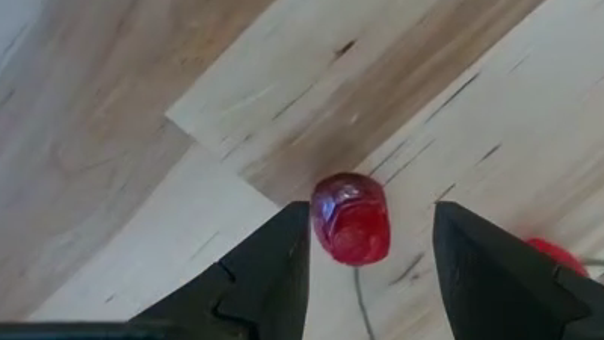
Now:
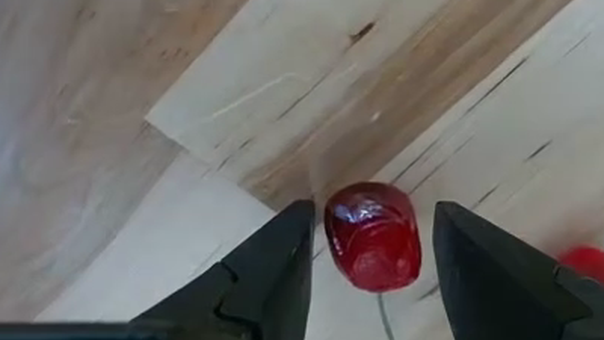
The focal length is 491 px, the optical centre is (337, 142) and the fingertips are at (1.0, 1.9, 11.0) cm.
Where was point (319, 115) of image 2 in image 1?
[308, 116]
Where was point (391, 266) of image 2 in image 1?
[365, 242]
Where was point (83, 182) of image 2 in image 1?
[110, 167]
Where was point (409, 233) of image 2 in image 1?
[381, 214]
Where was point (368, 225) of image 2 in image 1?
[346, 205]
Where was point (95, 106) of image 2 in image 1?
[125, 103]
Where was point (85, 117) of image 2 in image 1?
[115, 112]
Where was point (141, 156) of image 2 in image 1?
[160, 146]
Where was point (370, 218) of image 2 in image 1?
[348, 199]
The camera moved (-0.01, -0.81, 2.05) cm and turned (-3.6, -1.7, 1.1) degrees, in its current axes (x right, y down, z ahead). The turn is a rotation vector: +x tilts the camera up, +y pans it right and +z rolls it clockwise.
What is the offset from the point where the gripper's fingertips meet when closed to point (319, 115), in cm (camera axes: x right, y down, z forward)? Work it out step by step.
In image 1: (308, 116)
Lens distortion: small
Without the rotation = (308, 116) rotated by (3.6, 1.7, -1.1) degrees = (322, 85)
Shift in y = 85 - 115 = -30 px
Pixels from centre = 85 - 142 = -57 px
Depth = (focal length * move down - pixels from centre * move ahead) / shift = (491 * (-0.81) - (-57) * 2.05) / (-30) = (-397.71 - (-116.85)) / (-30) = -280.86 / (-30) = 9.4 cm
Right of the camera = (x - centre x) * depth / focal length = (319 - 337) * 9.4 / 491 = -0.3 cm
Down from the camera = (y - centre y) * depth / focal length = (115 - 142) * 9.4 / 491 = -0.5 cm
Offset = (right, down, depth) - fingertips = (-0.3, -0.5, 9.4) - (1.0, 1.9, 11.0) = (-1.3, -2.4, -1.6) cm
Is that point where the fingertips would close? no
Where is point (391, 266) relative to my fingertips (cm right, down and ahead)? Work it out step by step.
In image 1: (365, 242)
Lens distortion: small
Without the rotation = (365, 242) rotated by (3.6, 1.7, -1.1) degrees = (381, 210)
Shift in y = 210 - 266 = -56 px
Pixels from centre = 210 - 142 = 68 px
Depth = (focal length * move down - pixels from centre * move ahead) / shift = (491 * (-0.81) - 68 * 2.05) / (-56) = (-397.71 - 139.4) / (-56) = -537.11 / (-56) = 9.6 cm
Right of the camera = (x - centre x) * depth / focal length = (391 - 337) * 9.6 / 491 = 1.1 cm
Down from the camera = (y - centre y) * depth / focal length = (266 - 142) * 9.6 / 491 = 2.4 cm
Offset = (right, down, depth) - fingertips = (1.1, 2.4, 9.6) - (1.0, 1.9, 11.0) = (0.1, 0.5, -1.4) cm
Is that point where the fingertips would close? yes
